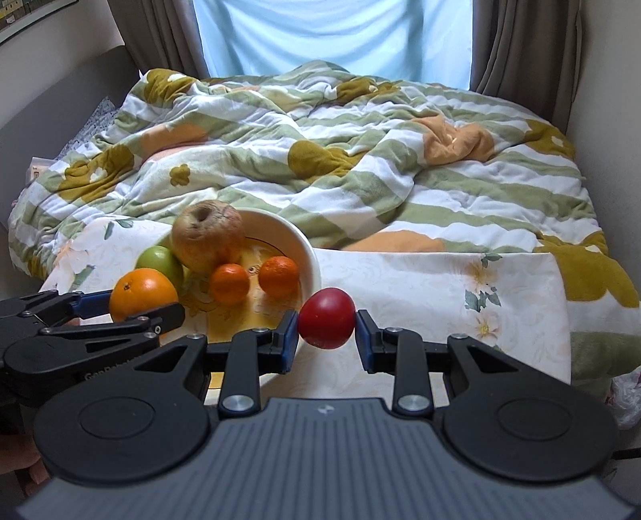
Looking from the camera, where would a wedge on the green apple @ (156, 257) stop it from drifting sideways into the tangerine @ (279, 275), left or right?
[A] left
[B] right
B

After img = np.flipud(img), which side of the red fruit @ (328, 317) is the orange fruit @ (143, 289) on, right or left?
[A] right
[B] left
B

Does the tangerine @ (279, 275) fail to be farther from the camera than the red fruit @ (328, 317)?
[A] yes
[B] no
B

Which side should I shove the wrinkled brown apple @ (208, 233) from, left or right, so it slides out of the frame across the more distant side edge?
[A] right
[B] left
B

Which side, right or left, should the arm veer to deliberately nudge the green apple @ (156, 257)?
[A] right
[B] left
B

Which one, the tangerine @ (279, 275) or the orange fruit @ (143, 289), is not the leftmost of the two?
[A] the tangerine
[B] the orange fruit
A

